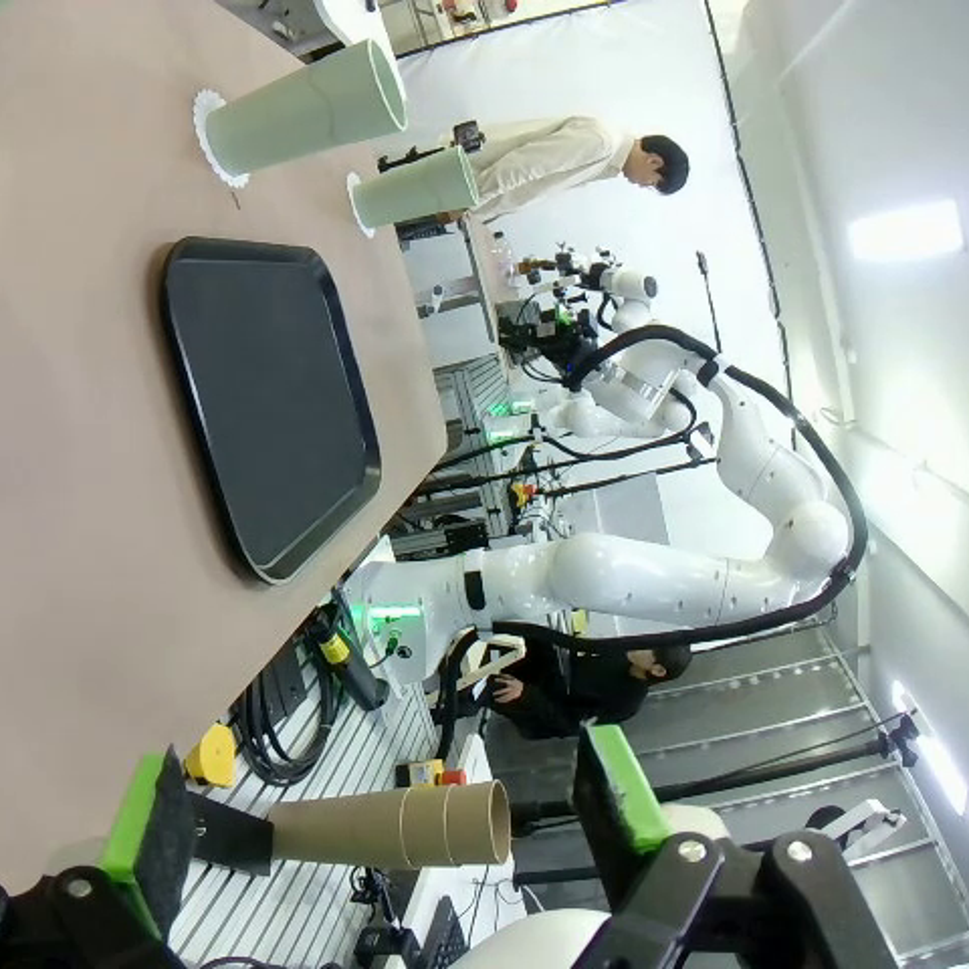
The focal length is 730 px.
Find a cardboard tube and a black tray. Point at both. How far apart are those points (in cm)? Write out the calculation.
Cardboard tube: pixel (475, 806), depth ≈ 64.8 cm
Black tray: pixel (251, 311), depth ≈ 59.7 cm
Offset across the image ≈ 48.9 cm
Depth offset = 64.8 - 59.7 = 5.1 cm
Distance = sqrt(offset across the image^2 + depth offset^2) = sqrt(48.9^2 + 5.1^2) = 49.2 cm
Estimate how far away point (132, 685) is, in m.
0.365
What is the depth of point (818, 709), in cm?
354.0
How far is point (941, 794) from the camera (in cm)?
279.5
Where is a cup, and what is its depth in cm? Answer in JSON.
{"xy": [346, 99], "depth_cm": 54.0}
